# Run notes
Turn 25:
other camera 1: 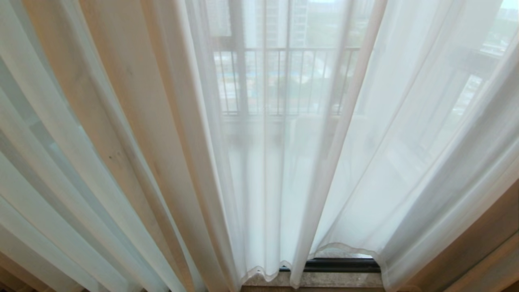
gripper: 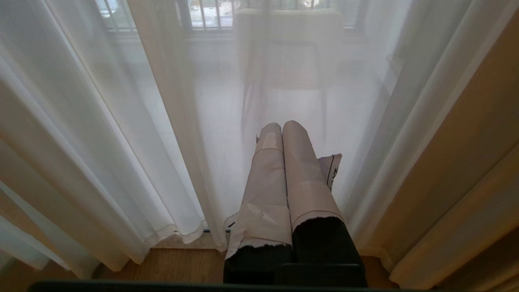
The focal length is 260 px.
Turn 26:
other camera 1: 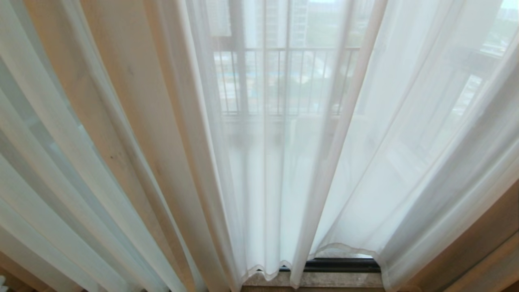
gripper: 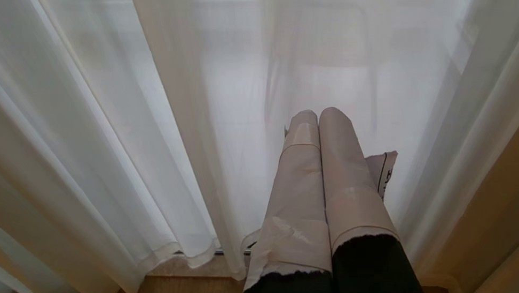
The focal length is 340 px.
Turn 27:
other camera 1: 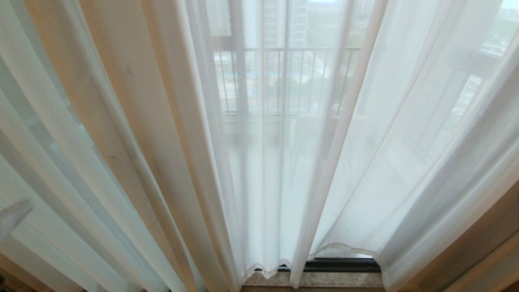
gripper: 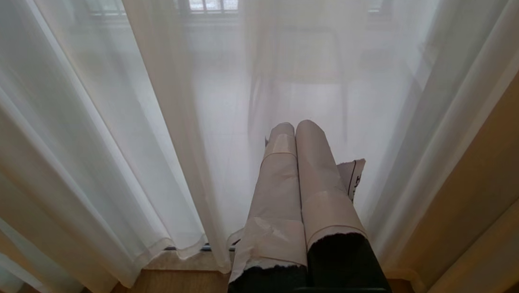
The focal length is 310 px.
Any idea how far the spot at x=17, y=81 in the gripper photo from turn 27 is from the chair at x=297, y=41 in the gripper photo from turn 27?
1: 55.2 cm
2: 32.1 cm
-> 1
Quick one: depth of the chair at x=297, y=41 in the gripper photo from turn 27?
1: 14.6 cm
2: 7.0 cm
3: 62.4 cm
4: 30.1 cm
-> 3
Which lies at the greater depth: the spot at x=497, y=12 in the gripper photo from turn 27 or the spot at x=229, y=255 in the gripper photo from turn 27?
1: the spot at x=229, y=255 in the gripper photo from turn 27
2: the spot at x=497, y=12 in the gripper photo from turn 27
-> 1
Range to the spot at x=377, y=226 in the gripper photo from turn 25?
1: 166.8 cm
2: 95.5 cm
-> 2
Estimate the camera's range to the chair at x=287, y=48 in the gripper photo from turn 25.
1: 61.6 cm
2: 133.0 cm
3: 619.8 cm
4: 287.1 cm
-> 1
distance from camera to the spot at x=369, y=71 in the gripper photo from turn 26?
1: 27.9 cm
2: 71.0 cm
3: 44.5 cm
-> 2
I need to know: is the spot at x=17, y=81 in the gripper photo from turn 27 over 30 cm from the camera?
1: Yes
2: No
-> 1
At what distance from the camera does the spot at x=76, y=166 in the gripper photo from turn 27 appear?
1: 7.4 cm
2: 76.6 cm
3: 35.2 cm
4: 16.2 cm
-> 2
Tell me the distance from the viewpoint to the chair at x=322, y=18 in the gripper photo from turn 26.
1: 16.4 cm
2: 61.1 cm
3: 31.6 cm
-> 2
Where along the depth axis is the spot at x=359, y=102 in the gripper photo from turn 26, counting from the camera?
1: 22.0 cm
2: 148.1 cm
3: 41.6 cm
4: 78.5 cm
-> 4
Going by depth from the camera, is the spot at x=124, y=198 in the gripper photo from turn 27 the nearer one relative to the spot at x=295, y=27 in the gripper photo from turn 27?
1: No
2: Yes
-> 1
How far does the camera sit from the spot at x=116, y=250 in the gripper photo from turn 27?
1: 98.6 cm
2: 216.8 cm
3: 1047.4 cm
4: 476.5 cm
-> 1
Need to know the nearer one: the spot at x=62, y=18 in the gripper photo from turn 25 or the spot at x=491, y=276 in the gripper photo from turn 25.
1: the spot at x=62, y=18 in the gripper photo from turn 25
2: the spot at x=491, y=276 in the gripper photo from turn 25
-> 1
